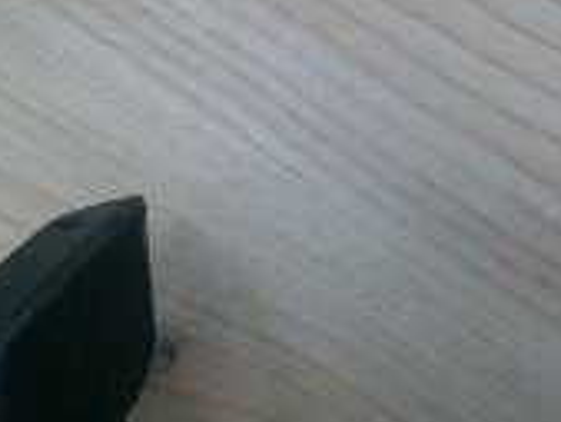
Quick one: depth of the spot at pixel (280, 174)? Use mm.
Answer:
About 116 mm
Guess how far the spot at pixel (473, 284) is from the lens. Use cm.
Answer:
About 10.3 cm
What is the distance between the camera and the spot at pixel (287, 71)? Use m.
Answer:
About 0.125 m
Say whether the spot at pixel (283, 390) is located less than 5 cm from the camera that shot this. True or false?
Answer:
False
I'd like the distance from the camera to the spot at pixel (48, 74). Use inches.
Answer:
About 5.1 in
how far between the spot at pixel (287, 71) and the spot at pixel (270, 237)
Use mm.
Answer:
About 32 mm
